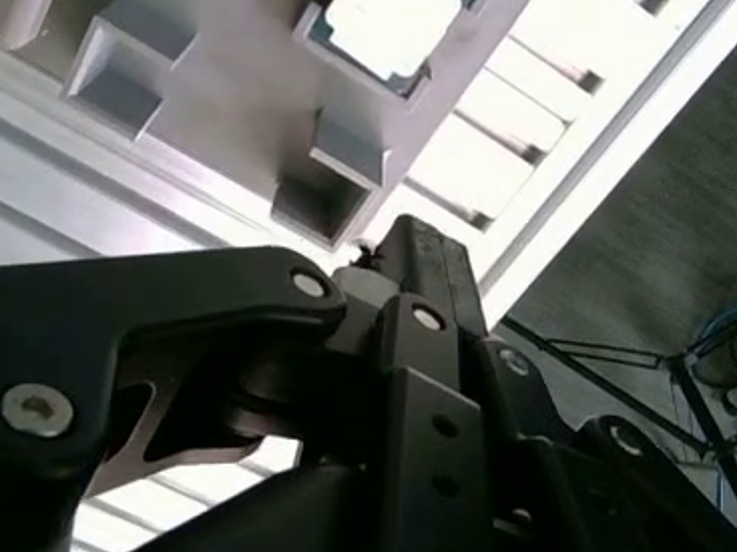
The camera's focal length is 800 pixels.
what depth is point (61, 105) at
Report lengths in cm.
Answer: 35.8 cm
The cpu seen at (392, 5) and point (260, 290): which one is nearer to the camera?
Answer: Point (260, 290)
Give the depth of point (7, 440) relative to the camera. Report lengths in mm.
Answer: 67 mm
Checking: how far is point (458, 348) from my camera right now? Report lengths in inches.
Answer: 4.9 in
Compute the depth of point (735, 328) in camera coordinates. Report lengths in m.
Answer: 1.341 m
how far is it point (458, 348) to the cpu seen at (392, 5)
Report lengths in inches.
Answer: 8.7 in
